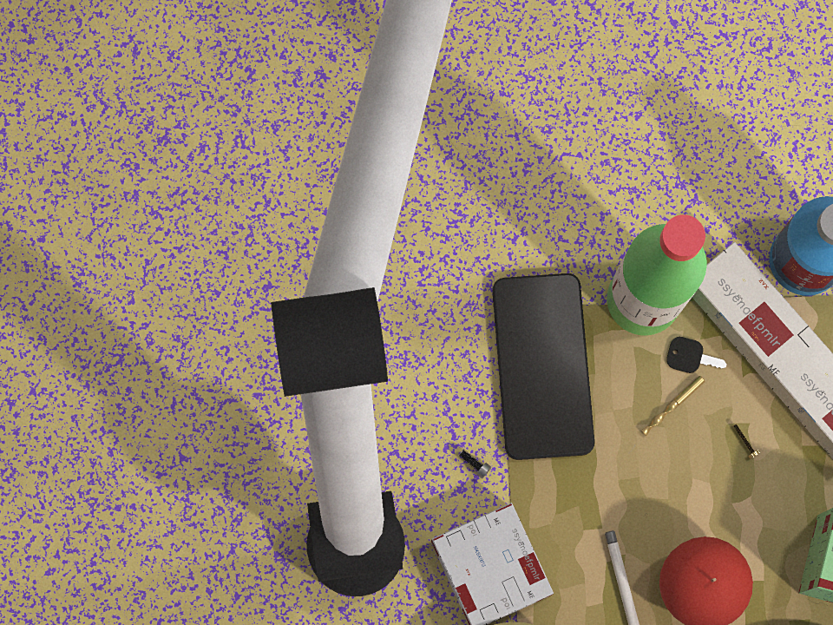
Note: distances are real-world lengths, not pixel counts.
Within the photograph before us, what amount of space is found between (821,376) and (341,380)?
550 mm

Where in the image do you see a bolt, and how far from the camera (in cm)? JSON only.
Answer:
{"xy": [475, 463], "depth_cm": 172.7}

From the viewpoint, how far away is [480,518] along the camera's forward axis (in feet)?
5.571

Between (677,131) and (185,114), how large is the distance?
1.321ft

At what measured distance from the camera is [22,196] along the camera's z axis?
176.9 centimetres

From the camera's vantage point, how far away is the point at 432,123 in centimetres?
178.7

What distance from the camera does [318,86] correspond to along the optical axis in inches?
70.51

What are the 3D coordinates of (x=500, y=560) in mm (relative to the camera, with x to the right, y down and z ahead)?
(65, 192, 1692)

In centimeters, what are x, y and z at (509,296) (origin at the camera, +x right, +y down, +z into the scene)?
(7.5, -1.3, 175.1)

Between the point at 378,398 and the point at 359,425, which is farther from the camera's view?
the point at 378,398

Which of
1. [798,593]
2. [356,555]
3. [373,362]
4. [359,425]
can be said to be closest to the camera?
[373,362]

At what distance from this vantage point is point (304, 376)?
4.249ft

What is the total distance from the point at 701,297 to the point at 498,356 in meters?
0.168

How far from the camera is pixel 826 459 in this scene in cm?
174.0

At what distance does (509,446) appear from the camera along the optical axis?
1.729m

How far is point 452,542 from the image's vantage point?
169.4cm

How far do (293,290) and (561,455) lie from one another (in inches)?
9.94

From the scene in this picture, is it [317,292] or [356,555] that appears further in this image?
[356,555]
